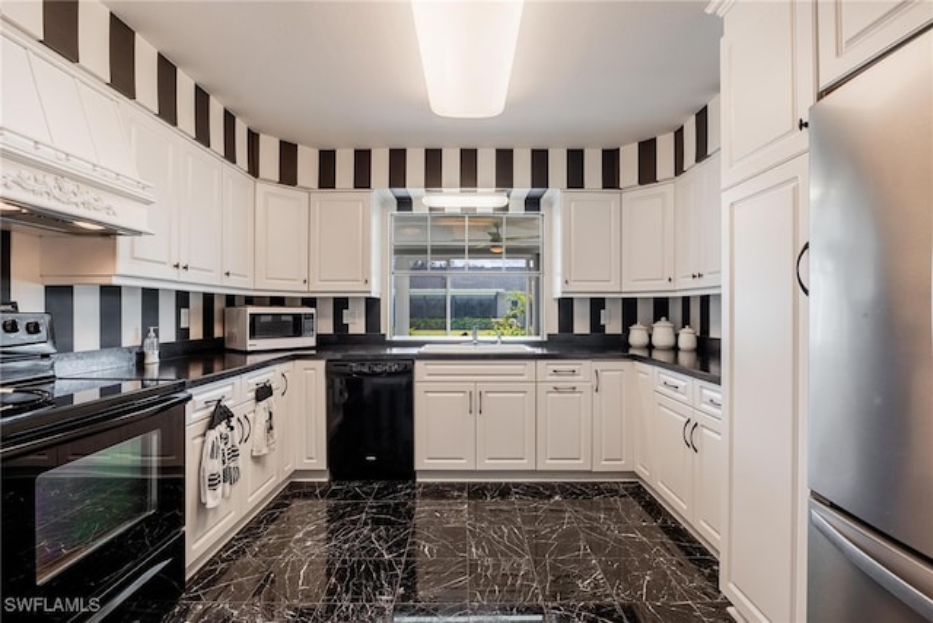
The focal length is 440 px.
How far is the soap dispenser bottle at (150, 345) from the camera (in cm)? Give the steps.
Endpoints: (151, 326), (150, 364)
True size ≈ 20.1 cm
Size in pixels = sqrt((151 - 150)^2 + (364 - 326)^2) = 38 px
Depth = focal length * true size / size in pixels = 440 * 20.1 / 38 = 232.7 cm
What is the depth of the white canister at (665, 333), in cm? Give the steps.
Endpoints: (664, 317), (664, 349)
True size ≈ 25.1 cm
Size in pixels = 349 - 317 = 32 px
Depth = focal length * true size / size in pixels = 440 * 25.1 / 32 = 345.1 cm
